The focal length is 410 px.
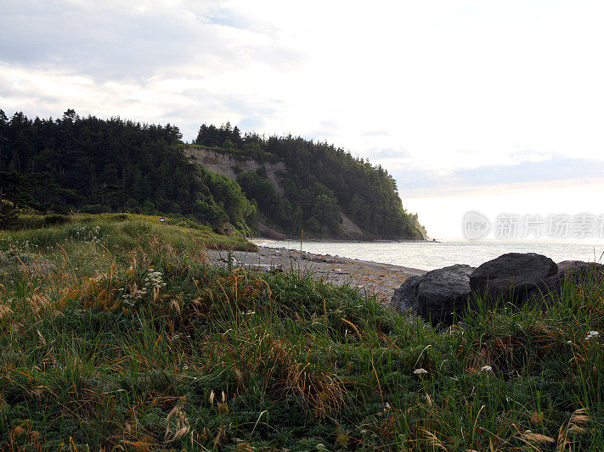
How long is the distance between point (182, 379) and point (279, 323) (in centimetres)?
114

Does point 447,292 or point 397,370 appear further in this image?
point 447,292

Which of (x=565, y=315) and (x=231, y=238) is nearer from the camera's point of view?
(x=565, y=315)

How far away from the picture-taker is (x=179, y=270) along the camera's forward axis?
5.25 meters

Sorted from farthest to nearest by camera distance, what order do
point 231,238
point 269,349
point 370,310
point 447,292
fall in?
point 231,238 → point 447,292 → point 370,310 → point 269,349

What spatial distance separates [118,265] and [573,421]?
561 cm

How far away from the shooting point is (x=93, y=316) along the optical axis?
4281 millimetres

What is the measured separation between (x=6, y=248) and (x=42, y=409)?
12.8m

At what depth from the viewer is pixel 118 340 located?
385 centimetres

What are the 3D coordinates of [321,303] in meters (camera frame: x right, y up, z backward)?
(0.24, -0.93, -4.89)

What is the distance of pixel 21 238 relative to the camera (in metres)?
13.6

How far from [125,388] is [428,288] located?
4.27 m

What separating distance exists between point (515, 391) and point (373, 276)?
13.6 m

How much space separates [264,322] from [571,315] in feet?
8.85

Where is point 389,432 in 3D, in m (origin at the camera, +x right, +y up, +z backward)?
(0.50, -1.18, -2.32)

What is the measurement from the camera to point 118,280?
4848 millimetres

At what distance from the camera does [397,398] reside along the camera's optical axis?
253 cm

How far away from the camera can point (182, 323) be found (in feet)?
14.1

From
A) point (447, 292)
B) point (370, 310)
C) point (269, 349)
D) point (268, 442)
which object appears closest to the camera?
point (268, 442)

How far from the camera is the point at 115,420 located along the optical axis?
2.46 meters

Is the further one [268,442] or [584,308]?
[584,308]

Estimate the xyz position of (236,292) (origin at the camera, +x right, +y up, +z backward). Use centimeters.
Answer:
(-71, -72, -447)

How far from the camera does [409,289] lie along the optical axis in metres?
6.97
